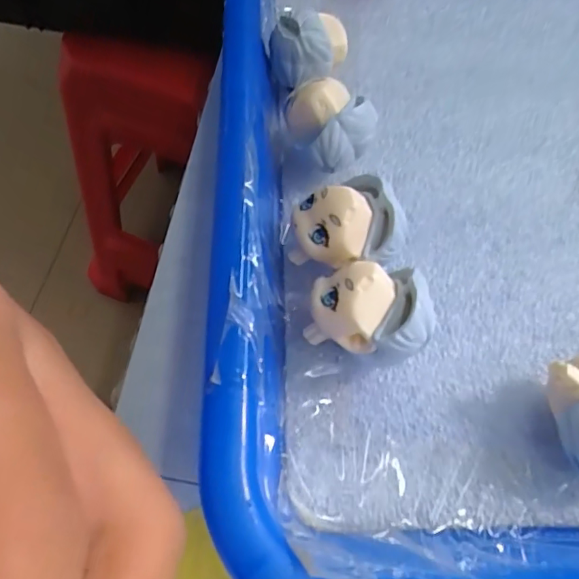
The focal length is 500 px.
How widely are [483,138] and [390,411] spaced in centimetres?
9.2

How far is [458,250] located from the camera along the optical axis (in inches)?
5.66

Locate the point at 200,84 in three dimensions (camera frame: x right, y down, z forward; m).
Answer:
(-0.103, -0.235, 0.563)

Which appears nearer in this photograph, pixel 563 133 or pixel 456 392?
pixel 456 392

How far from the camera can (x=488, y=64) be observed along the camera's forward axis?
0.597 feet

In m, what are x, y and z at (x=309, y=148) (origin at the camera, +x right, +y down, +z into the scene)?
(0.005, -0.039, 0.139)

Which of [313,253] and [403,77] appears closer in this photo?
[313,253]

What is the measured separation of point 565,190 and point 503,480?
0.298 ft

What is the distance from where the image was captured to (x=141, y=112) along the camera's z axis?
1.923 feet

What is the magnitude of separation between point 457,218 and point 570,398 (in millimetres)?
57

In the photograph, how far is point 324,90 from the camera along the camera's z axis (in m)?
0.137

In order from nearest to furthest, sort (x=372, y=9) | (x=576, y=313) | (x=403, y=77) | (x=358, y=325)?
(x=358, y=325) → (x=576, y=313) → (x=403, y=77) → (x=372, y=9)

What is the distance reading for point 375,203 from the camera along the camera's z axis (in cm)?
12.5

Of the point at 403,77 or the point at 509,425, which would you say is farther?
the point at 403,77

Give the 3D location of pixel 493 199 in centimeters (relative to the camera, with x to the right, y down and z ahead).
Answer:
(6.0, -2.7, 15.3)

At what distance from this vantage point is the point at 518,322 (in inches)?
5.42

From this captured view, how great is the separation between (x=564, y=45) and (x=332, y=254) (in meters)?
0.146

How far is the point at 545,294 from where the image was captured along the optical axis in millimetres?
142

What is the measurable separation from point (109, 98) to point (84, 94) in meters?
0.033

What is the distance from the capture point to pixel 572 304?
14.3cm

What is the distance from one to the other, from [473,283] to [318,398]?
0.179 feet

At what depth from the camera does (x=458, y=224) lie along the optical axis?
0.484 feet

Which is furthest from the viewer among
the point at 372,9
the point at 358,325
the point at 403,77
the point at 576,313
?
the point at 372,9
